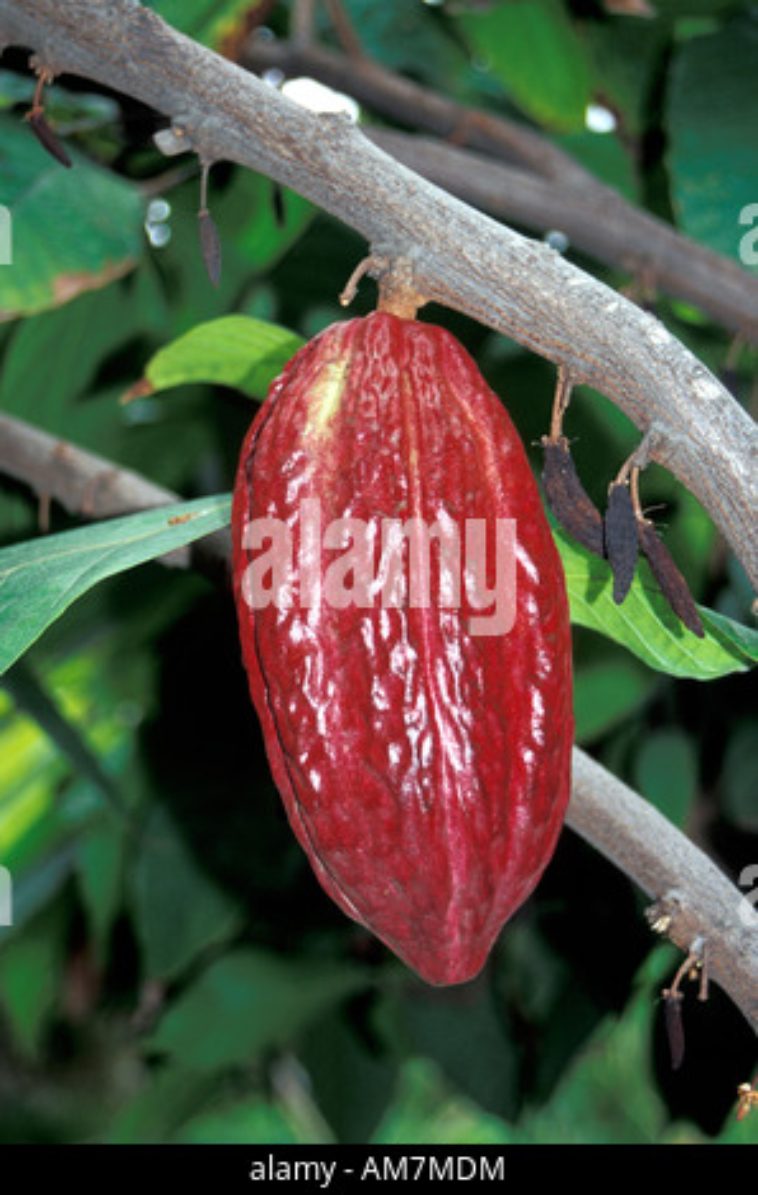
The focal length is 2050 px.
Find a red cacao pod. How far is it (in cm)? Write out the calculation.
Pixel: (410, 664)
Edge pixels: (359, 319), (451, 980)
Span in the image = √((451 - 359)² + (980 - 319)²) = 667 px
Physical span ≈ 17.5 cm
Distance = focal length × physical span / span in the image = 2050 × 17.5 / 667 = 53.8 cm
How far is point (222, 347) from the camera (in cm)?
77.1
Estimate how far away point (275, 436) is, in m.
0.54
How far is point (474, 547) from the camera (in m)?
0.54
